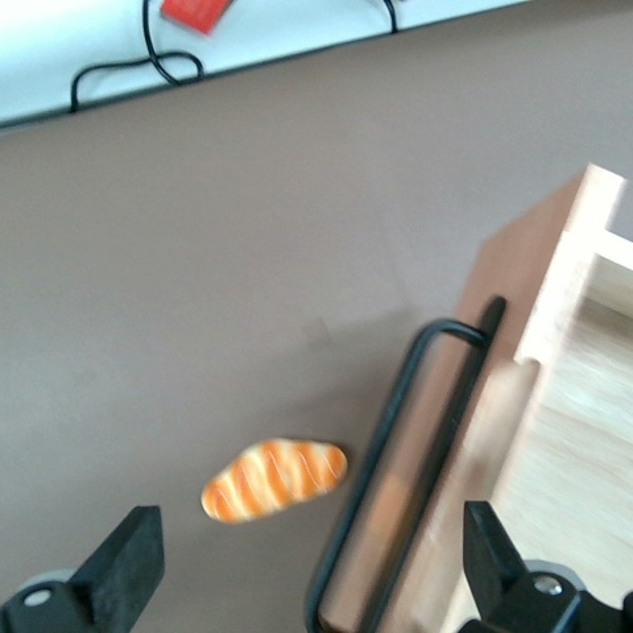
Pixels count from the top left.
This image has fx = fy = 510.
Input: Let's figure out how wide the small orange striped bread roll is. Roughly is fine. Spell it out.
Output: Six centimetres.
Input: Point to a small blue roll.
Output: Not in the image.
